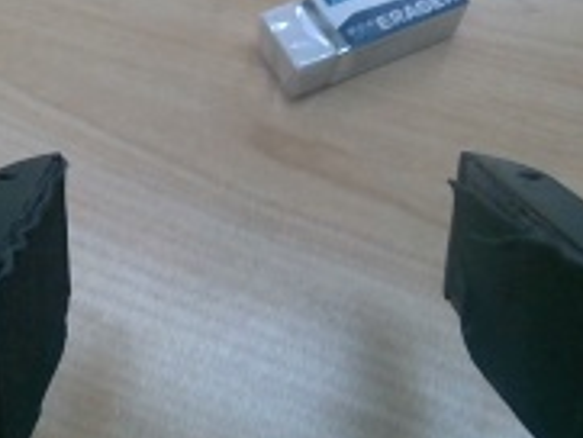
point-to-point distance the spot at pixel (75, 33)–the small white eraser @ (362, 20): 64 millimeters.
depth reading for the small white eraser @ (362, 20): 148 millimeters.
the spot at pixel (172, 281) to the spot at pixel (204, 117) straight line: 37 millimeters.
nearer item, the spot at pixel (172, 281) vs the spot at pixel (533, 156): The spot at pixel (172, 281).
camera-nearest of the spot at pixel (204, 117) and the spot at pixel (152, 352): The spot at pixel (152, 352).
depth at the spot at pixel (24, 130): 141 millimeters.
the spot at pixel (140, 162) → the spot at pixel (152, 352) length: 39 millimeters.
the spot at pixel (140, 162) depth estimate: 140 millimeters.
